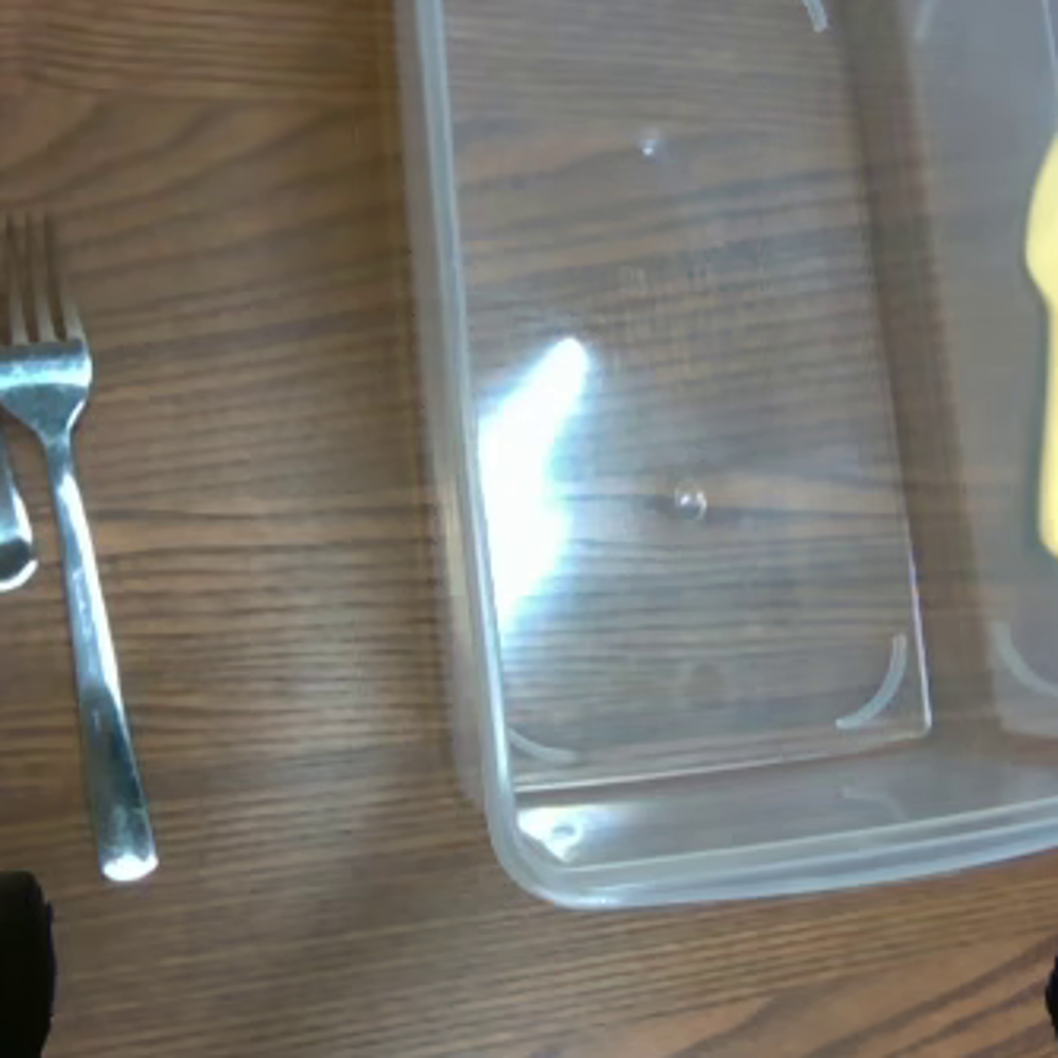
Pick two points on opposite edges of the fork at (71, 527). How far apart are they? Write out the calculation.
True size ~ 18.1 cm
Endpoints: (10, 222), (141, 874)
Size in the image = sqrt((141 - 10)**2 + (874 - 222)**2) = 665 px
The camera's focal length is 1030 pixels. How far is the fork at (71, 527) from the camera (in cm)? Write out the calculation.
Distance from the camera = focal length * true size / size in the image = 1030 * 18.1 / 665 = 28.0 cm
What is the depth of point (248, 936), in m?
0.276
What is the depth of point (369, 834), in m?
0.288
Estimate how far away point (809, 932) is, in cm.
32.1
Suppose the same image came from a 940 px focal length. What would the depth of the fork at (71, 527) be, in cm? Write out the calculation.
Distance from the camera = focal length * true size / size in the image = 940 * 18.1 / 665 = 25.6 cm
